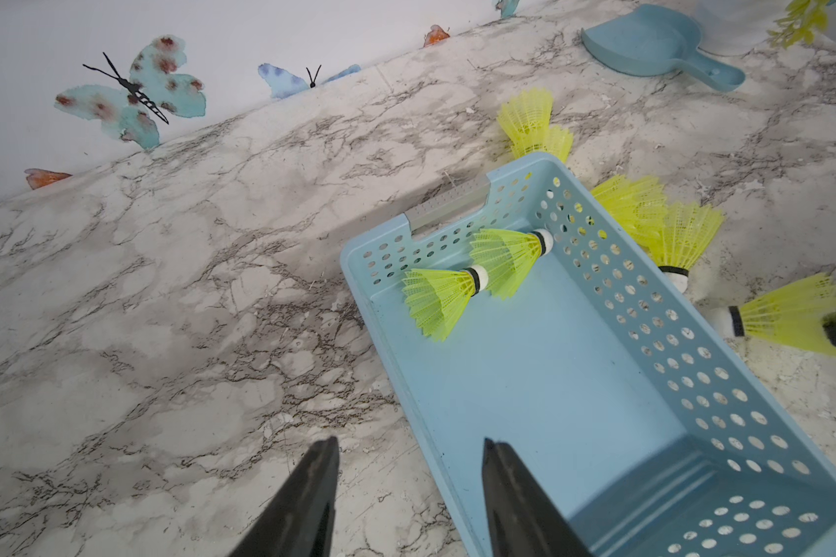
> Would someone who claims the light blue storage box seen at (592,372) lies left of the image centre be mistaken?
yes
> If the gripper moved sideways into the neon yellow shuttlecock seen at (506,251), which side of the gripper, left or right, would trail behind the contact, as the camera sees it?
left
> After spinning the image a half circle, would the light blue storage box seen at (592,372) lie left or right of centre?
left
